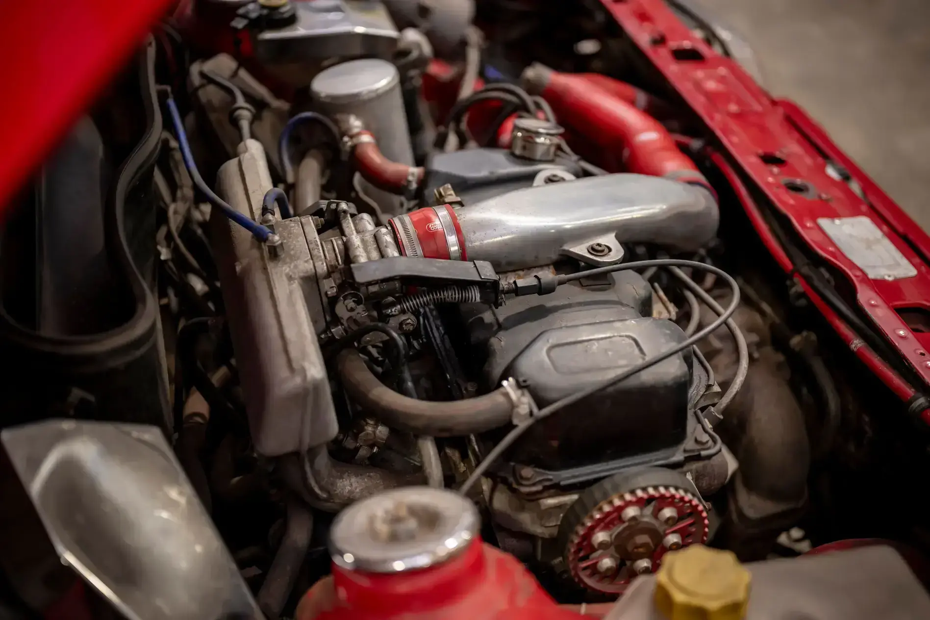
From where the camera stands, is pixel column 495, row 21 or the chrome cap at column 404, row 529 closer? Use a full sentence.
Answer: Of the two, pixel column 495, row 21 and the chrome cap at column 404, row 529, the one nearest the camera is the chrome cap at column 404, row 529.
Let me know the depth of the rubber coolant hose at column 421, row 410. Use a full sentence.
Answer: The rubber coolant hose at column 421, row 410 is at a depth of 28.7 inches.
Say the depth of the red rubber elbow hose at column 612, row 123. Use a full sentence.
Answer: From the lens, the red rubber elbow hose at column 612, row 123 is about 43.8 inches away.
